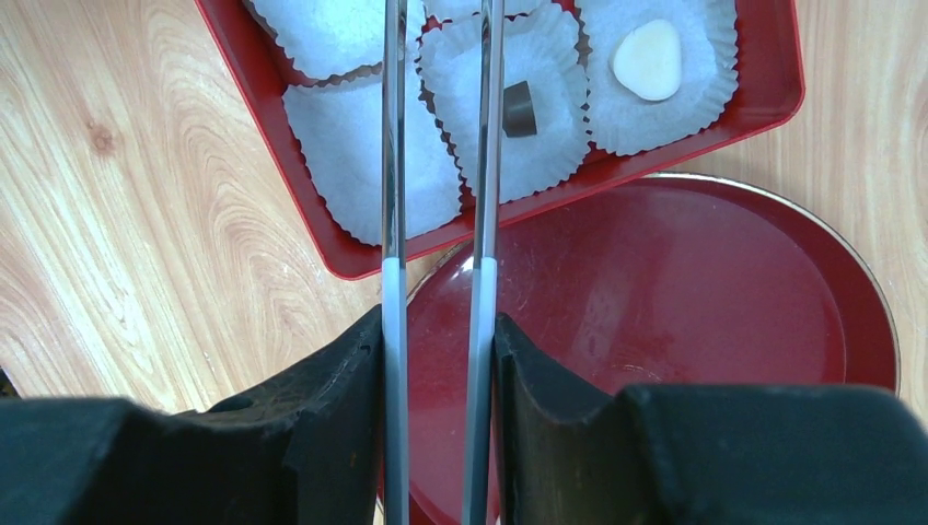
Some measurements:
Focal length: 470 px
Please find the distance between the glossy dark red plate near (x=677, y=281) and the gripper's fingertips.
0.170 meters
